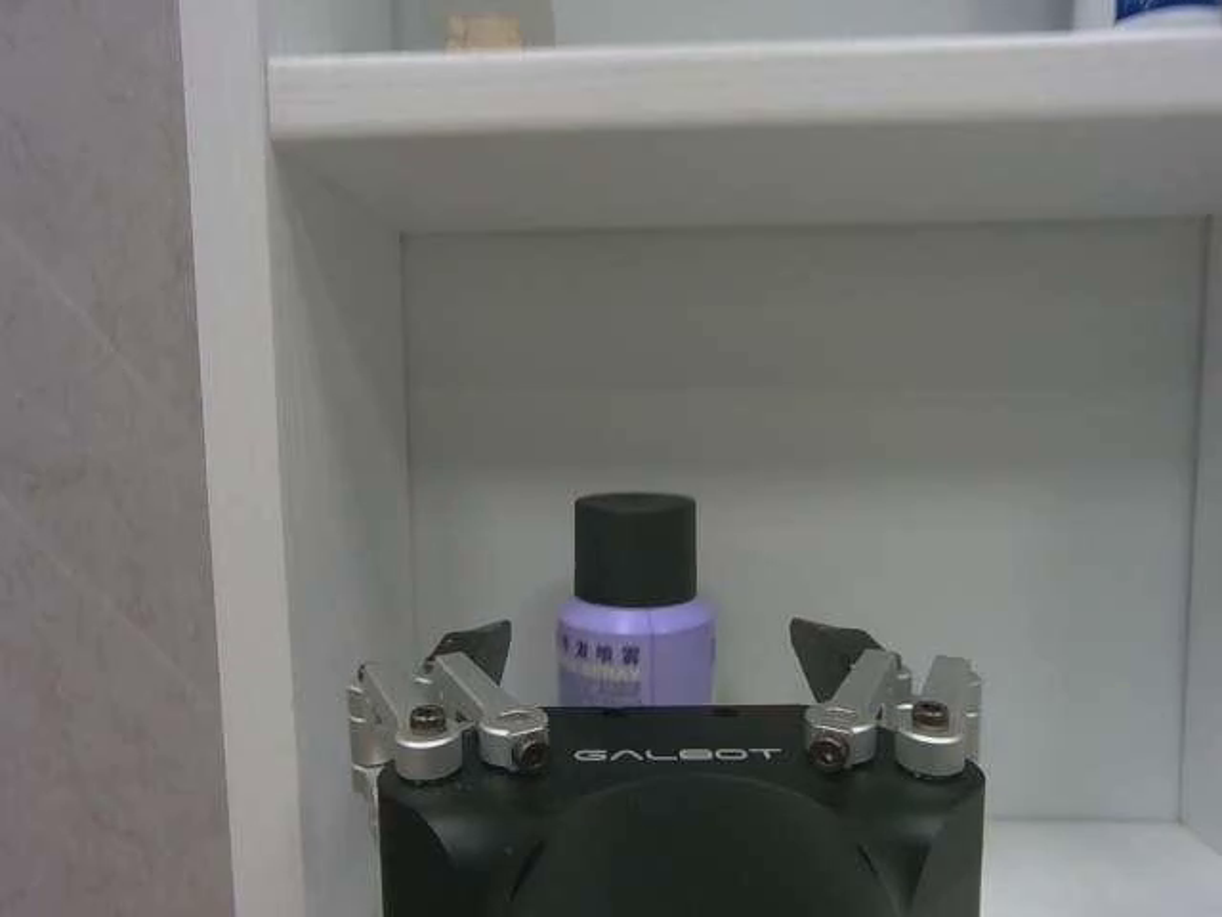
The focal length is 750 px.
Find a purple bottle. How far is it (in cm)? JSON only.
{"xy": [634, 635], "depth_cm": 19.2}
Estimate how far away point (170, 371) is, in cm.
26.2
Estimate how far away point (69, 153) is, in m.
0.257
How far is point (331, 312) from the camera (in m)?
0.189
